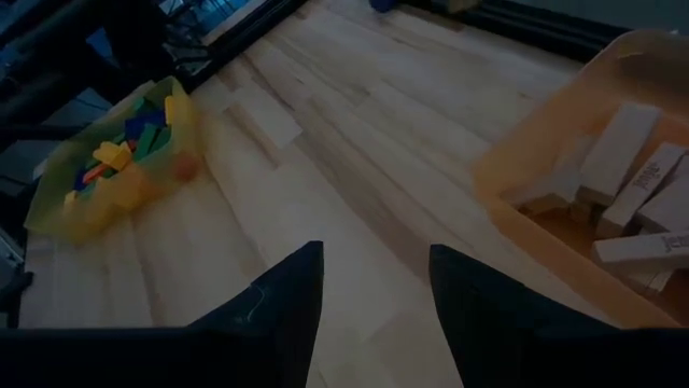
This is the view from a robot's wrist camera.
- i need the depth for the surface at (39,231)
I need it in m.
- 0.483 m
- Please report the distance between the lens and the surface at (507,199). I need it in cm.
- 28.6 cm
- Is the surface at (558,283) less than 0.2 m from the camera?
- no
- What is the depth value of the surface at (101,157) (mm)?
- 521 mm
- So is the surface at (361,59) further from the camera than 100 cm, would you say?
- no
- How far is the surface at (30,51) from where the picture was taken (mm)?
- 793 mm
